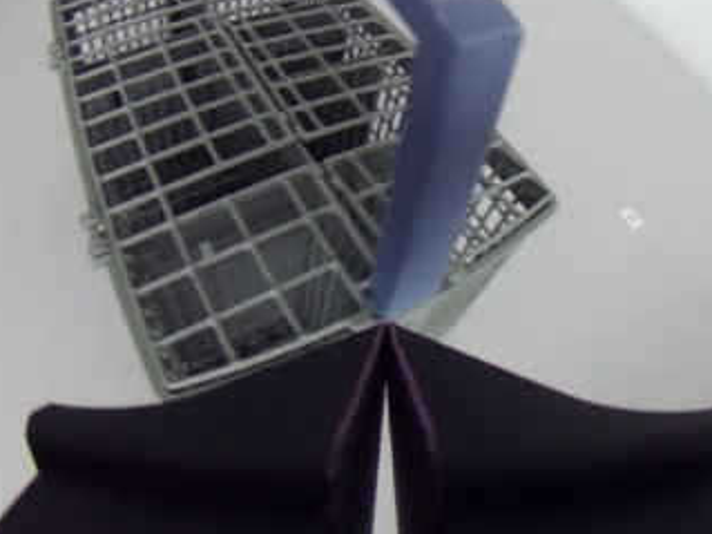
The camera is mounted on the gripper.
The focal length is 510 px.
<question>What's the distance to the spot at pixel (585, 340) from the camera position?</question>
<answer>28.4 cm</answer>
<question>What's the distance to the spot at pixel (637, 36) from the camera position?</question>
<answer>49.1 cm</answer>
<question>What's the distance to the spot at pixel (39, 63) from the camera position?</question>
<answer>33.6 cm</answer>
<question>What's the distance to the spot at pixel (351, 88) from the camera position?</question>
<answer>20.8 cm</answer>
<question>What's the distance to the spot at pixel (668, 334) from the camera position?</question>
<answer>29.4 cm</answer>
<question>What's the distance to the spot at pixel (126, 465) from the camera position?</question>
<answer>4.1 cm</answer>
